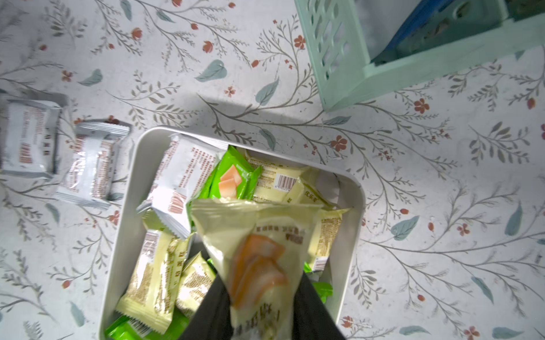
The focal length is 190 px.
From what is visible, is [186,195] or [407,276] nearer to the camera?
[186,195]

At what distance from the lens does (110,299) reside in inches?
6.42

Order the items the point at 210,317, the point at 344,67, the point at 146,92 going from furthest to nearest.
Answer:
the point at 146,92 > the point at 344,67 > the point at 210,317

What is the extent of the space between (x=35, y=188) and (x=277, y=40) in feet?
1.017

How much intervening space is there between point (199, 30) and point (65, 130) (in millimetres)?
181

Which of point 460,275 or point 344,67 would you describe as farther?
point 460,275

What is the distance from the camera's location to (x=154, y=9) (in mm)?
200

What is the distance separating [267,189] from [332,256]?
81 mm

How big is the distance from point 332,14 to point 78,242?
32.2 cm

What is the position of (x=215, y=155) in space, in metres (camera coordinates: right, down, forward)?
(-0.051, -0.012, 0.169)

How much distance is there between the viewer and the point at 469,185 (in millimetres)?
213

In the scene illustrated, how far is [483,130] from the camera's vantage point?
21.1 cm

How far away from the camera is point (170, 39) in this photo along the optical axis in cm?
20.2

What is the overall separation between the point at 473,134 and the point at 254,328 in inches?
10.71

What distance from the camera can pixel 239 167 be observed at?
0.168 m

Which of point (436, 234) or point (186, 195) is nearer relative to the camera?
point (186, 195)

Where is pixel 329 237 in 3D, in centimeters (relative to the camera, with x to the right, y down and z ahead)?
(4.8, 5.3, 16.9)

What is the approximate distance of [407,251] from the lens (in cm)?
21.5

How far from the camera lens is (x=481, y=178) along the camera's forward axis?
0.213 meters

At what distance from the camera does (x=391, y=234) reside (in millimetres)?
214

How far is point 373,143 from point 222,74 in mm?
175

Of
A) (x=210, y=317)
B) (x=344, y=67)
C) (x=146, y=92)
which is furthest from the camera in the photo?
(x=146, y=92)

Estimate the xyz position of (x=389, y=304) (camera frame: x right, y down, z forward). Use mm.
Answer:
(125, 134, 216)
